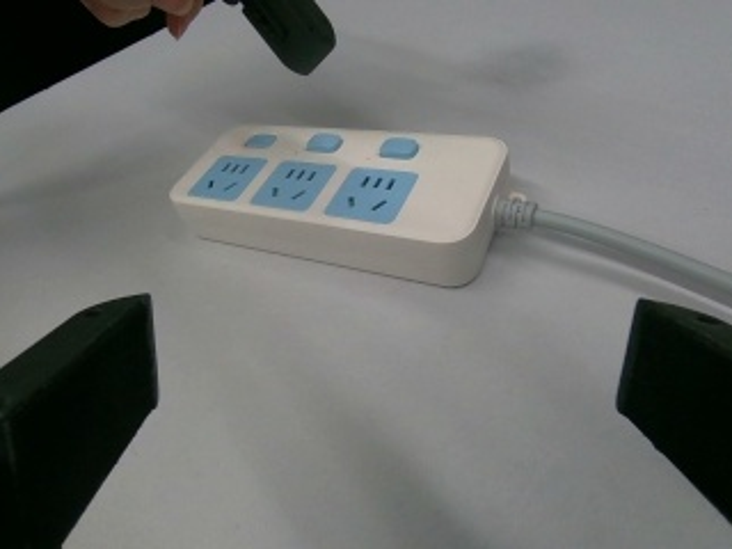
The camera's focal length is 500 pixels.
From where the picture was taken, the small blue switch button at (x=325, y=142) is about 10 inches away.
Pixel (x=101, y=374) appears at a camera distance of 3 inches.
The depth of pixel (x=88, y=250) is 11 inches.
Checking pixel (x=410, y=401) against pixel (x=682, y=51), the one with less depth is pixel (x=410, y=401).
Taking depth into account, pixel (x=88, y=250) and the small blue switch button at (x=325, y=142) are 6 inches apart.
Comparing how far pixel (x=664, y=332) and pixel (x=259, y=200) are from the camera, the farther is pixel (x=259, y=200).
Seen from the camera, pixel (x=614, y=266) lies at a depth of 8 inches.
The straight-line distance between pixel (x=682, y=51) and pixel (x=101, y=374) is 13 inches.
